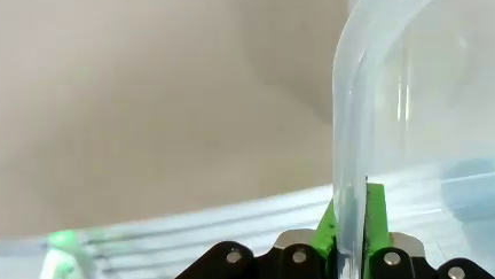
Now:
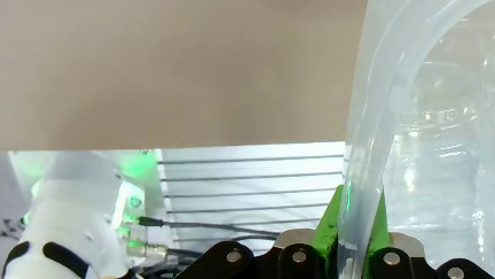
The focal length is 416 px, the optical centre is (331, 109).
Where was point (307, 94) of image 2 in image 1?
[114, 169]
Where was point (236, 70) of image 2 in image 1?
[34, 156]
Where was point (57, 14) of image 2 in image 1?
out of view
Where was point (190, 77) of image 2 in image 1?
[2, 170]
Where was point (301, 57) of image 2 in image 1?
[87, 130]
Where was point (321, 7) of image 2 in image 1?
[80, 66]
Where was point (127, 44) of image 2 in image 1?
out of view
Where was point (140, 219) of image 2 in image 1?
out of view
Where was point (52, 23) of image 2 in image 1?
out of view
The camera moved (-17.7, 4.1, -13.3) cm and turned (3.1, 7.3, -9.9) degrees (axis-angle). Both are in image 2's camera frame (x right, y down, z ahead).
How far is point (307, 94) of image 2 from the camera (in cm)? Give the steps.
In image 1: (114, 169)
Lens distortion: too large to triangulate
Depth by eye ≈ 38.3 cm
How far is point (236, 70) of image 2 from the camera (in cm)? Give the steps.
In image 1: (34, 156)
Lens distortion: too large to triangulate
Depth by eye ≈ 35.9 cm
